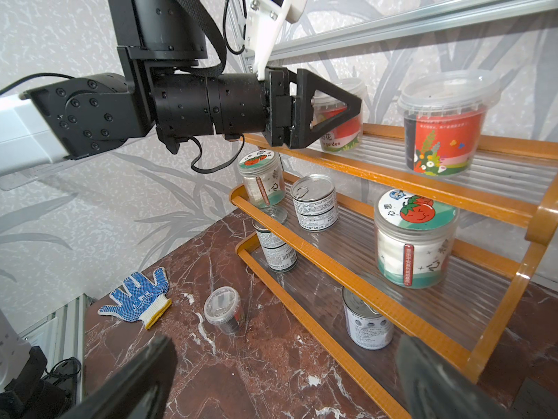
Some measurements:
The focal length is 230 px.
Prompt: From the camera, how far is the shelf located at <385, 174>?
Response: ~224 mm

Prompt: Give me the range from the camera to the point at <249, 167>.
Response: ~460 mm

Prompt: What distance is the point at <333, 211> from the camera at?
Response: ~387 mm

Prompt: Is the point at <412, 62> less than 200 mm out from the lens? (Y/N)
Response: N

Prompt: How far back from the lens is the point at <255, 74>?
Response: ~246 mm

